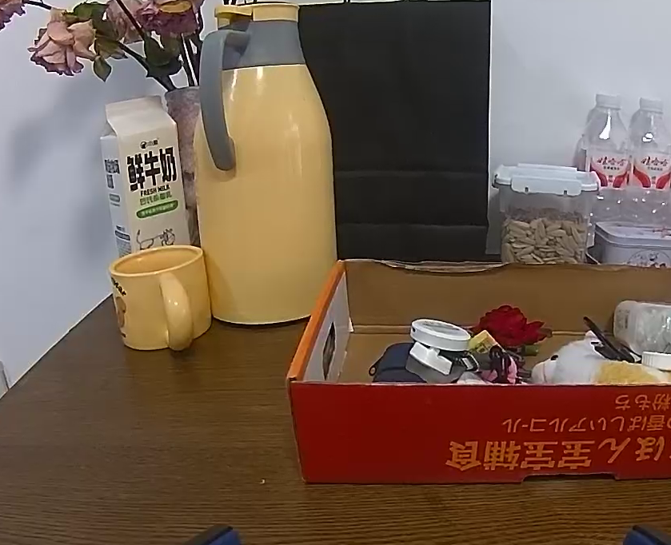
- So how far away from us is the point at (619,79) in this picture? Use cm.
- 70.0 centimetres
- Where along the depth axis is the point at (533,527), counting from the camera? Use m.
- 0.287 metres
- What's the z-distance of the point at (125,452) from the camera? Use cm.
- 38.8 centimetres
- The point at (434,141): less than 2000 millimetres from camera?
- Yes
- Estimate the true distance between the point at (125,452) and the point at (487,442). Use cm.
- 24.7 centimetres
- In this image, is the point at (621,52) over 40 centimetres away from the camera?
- Yes
